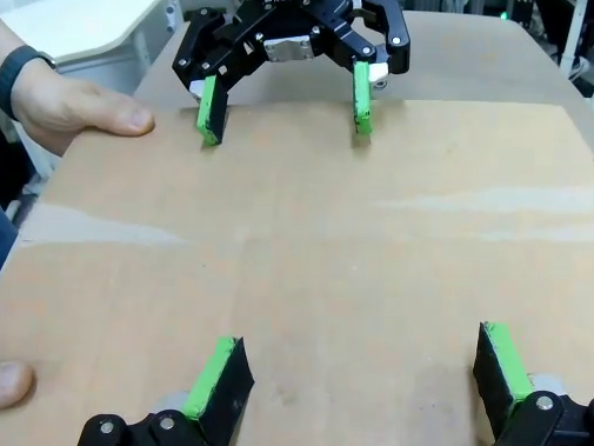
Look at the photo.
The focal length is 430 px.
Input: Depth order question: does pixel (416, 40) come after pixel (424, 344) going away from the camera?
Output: Yes.
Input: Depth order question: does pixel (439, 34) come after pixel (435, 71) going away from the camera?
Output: Yes.
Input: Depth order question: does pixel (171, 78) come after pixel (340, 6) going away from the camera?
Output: Yes.
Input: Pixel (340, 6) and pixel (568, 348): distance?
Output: 23.0 cm.
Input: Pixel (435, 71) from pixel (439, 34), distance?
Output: 12.6 cm.
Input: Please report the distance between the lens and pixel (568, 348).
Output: 14.3 cm.
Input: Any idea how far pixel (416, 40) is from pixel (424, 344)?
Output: 52.7 cm.
